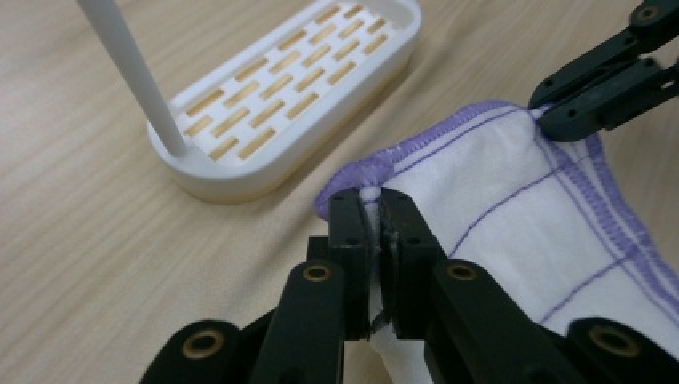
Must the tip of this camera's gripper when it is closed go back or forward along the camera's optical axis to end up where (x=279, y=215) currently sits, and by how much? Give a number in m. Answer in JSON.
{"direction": "forward", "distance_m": 0.048}

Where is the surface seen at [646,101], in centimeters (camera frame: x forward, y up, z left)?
(12.5, 3.3, -11.1)

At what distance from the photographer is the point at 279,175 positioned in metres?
0.157

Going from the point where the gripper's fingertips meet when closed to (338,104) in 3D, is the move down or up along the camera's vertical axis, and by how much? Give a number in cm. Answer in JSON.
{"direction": "up", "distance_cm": 4.9}

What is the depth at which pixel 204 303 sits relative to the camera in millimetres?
141

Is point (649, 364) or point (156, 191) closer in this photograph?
point (649, 364)

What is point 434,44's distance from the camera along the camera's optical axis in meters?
0.224

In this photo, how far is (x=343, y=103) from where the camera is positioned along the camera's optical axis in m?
0.168

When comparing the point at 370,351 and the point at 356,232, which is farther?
the point at 370,351

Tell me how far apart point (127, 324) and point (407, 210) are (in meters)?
0.119

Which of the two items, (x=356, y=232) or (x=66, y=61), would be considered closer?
(x=356, y=232)

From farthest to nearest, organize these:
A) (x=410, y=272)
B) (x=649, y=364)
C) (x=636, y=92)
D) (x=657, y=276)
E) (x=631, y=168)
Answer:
(x=631, y=168) → (x=657, y=276) → (x=636, y=92) → (x=410, y=272) → (x=649, y=364)

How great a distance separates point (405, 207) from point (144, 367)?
116mm

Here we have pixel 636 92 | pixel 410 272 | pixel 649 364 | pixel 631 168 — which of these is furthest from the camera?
pixel 631 168

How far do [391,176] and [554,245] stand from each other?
0.269 feet

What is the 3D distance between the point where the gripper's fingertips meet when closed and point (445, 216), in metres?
0.035

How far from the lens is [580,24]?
0.810 ft

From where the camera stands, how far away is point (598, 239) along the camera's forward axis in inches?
5.84

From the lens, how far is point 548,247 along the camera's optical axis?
0.145m

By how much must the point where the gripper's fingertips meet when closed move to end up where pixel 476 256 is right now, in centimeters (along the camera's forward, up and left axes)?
(2.4, -1.8, -4.5)

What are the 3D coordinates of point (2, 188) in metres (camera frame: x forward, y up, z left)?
(0.156, 0.002, 0.152)

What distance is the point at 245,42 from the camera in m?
0.210

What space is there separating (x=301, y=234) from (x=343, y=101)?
0.217ft

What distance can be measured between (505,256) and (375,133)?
0.088 metres

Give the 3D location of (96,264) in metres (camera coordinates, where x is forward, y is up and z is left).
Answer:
(0.144, -0.030, 0.101)

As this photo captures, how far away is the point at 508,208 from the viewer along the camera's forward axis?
144 mm
